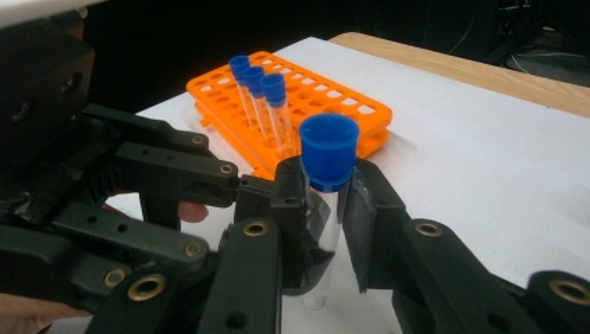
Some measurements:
The distance from the camera to point (230, 45) is 1089 millimeters.
From the viewpoint of this photo, point (529, 252) is 203 millimeters away.
Point (420, 130) lies at roughly 318 millimeters from the camera.
The vector from point (575, 191) to point (420, 130) has a length of 133 millimeters.
The camera sees point (575, 191) at a depth of 232 millimeters.
